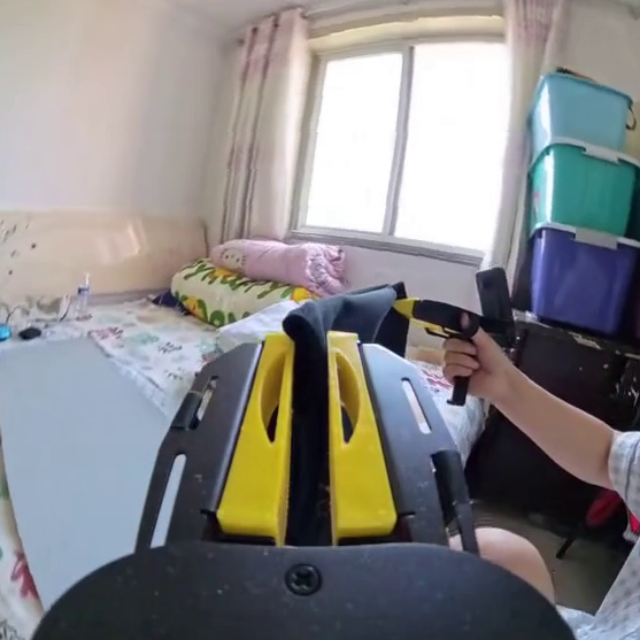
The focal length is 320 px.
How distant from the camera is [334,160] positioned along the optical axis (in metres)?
2.053

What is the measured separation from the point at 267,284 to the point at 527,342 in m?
1.174

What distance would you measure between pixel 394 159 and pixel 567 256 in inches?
50.58

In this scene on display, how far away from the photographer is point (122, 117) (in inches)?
64.92

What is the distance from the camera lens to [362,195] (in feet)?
6.476

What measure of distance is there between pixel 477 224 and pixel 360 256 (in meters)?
0.682

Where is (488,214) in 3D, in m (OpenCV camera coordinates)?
(0.909, -0.569, 1.544)

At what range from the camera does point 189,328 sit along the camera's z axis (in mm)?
1470

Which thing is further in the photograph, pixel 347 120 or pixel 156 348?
pixel 347 120

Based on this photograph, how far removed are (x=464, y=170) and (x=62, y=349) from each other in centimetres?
212.0

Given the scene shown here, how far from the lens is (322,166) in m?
2.111

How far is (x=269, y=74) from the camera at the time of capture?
6.048ft

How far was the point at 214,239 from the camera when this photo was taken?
2334mm

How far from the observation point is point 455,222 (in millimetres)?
1666

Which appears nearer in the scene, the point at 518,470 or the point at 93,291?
the point at 518,470

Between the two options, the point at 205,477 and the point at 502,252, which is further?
the point at 502,252

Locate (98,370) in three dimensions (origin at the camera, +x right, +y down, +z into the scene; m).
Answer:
(-0.728, 0.163, 0.898)

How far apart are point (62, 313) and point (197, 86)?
1.970 m

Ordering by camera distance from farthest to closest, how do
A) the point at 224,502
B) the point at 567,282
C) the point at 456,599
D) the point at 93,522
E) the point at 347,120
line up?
the point at 347,120 > the point at 567,282 > the point at 93,522 > the point at 224,502 > the point at 456,599

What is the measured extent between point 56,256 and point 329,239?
5.581 feet

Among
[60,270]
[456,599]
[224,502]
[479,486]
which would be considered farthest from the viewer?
[60,270]

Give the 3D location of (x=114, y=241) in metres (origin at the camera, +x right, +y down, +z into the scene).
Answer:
(-1.348, -0.520, 1.822)

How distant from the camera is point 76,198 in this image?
155.8cm
